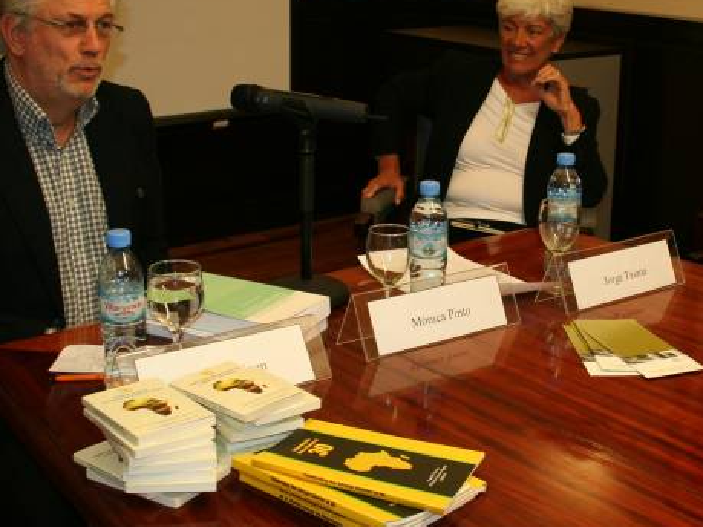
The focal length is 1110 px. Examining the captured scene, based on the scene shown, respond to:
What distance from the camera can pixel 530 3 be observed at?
299cm

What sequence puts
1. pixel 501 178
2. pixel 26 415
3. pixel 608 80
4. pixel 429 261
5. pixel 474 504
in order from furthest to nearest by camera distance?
pixel 608 80 > pixel 501 178 > pixel 429 261 > pixel 26 415 > pixel 474 504

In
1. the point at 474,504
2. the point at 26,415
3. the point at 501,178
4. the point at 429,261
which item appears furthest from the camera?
the point at 501,178

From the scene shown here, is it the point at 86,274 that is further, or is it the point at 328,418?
the point at 86,274

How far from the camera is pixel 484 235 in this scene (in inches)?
120

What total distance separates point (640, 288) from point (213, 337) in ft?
3.01

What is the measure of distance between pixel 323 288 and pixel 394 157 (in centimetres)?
111

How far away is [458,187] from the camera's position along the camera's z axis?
3150 mm

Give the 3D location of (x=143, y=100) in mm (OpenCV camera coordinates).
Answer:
(-468, -368, 2515)

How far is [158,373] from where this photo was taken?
160 centimetres

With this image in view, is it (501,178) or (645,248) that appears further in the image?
(501,178)

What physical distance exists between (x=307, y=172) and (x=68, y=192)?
1.72 feet

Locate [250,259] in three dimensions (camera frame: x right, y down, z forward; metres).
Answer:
(-0.44, -0.02, 4.91)

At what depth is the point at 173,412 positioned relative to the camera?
4.72ft

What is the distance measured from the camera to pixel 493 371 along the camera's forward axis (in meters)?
1.79

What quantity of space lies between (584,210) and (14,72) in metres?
1.54

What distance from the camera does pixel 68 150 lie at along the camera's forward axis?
7.50 ft

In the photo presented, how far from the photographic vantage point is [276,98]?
6.64 feet

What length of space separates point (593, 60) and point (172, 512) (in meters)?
3.55

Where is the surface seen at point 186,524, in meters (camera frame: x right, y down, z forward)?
(-0.20, 0.31, 1.36)

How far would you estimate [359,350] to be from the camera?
1.89 meters

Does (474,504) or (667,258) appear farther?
(667,258)

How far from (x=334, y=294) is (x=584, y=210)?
1.13 metres
